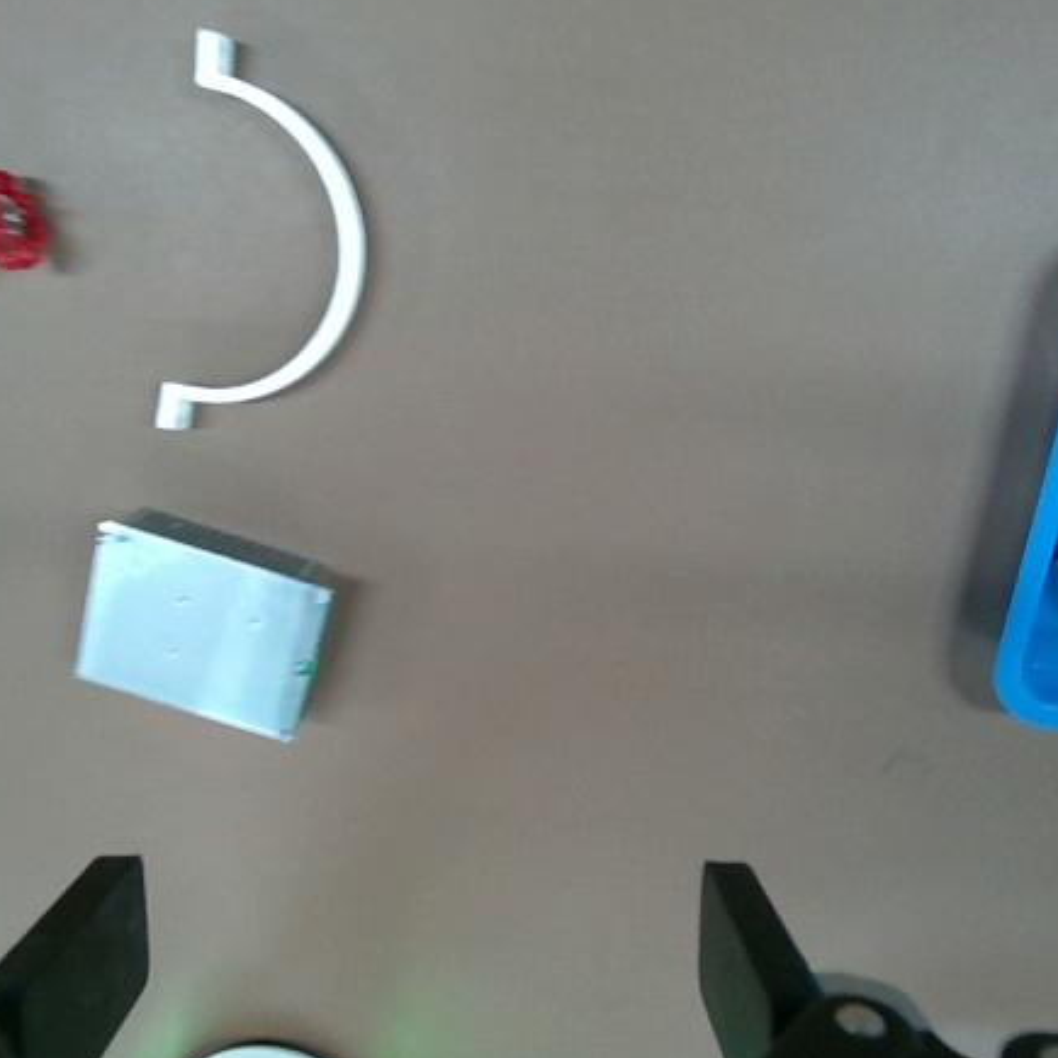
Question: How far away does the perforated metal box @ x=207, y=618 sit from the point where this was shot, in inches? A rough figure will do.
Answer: Around 21 in.

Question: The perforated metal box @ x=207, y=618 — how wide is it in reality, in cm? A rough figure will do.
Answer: Around 13 cm.

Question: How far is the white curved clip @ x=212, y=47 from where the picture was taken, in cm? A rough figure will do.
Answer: Around 45 cm.

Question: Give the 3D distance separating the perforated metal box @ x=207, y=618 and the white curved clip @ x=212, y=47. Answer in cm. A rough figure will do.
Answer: Around 29 cm.

